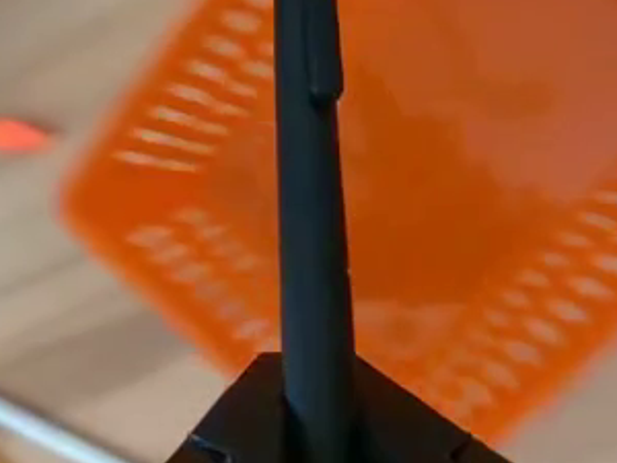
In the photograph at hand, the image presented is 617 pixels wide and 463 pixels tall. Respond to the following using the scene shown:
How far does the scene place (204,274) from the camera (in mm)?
174

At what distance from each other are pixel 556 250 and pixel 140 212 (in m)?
0.11

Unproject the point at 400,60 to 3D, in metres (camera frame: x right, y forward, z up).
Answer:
(0.025, 0.194, 0.048)

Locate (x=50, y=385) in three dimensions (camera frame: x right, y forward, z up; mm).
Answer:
(-91, 225, -54)

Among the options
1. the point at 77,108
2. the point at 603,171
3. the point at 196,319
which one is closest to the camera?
the point at 196,319

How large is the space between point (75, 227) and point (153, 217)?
0.03 m

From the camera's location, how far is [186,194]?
19.9cm

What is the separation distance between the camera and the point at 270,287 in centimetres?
19.1

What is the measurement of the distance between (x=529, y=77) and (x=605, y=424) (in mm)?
101

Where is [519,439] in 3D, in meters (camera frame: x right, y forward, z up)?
(0.062, 0.201, -0.062)

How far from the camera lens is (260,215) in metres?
0.20

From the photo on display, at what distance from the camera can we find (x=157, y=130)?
0.552ft

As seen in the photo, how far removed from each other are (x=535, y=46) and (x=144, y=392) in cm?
15.9

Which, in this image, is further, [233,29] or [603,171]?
[603,171]

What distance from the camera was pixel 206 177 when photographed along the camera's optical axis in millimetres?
204

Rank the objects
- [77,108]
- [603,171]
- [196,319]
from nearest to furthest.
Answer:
[196,319]
[603,171]
[77,108]

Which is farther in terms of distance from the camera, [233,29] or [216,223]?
[216,223]

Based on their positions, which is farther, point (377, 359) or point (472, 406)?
point (377, 359)

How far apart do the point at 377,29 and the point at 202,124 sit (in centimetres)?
5.6

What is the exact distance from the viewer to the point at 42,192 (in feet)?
0.71

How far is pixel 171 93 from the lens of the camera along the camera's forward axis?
161 mm

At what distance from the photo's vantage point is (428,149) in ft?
0.64

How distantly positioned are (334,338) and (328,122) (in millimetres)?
32
